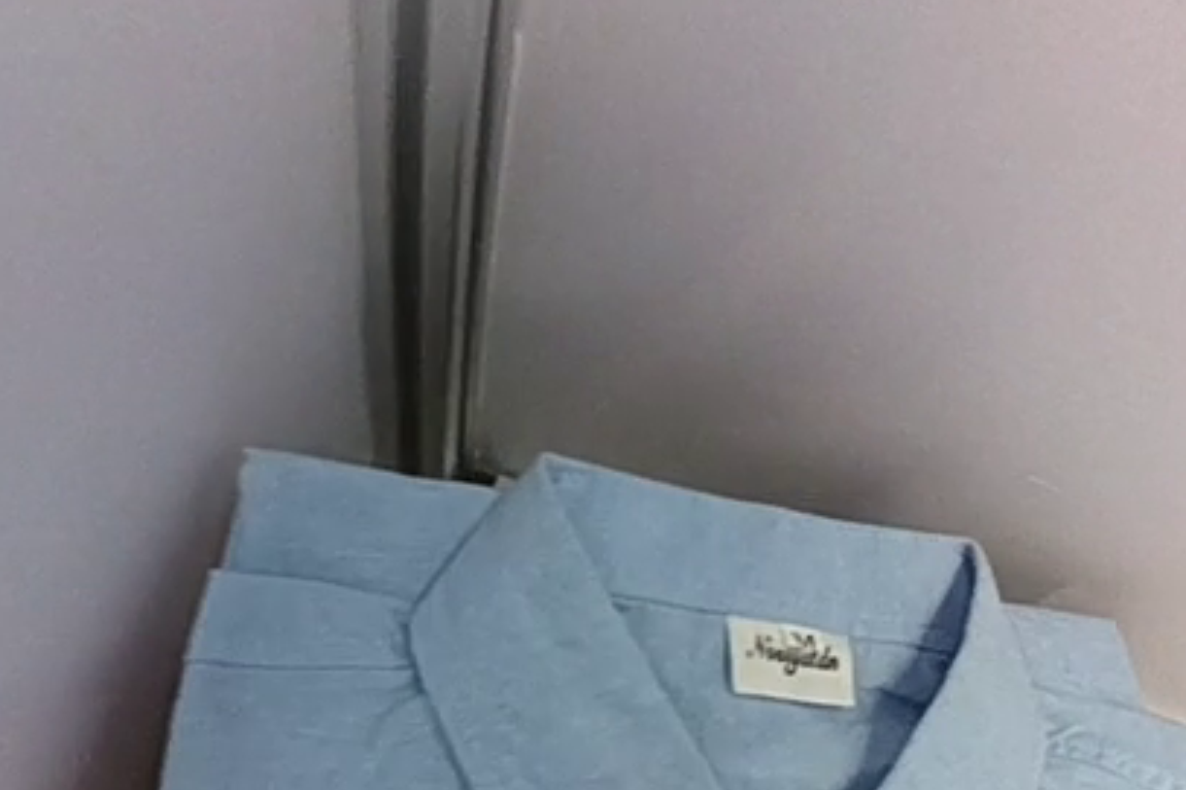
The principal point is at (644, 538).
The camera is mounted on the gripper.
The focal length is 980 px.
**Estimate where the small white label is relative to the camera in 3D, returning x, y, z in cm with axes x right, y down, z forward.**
(3.2, 2.9, 23.0)

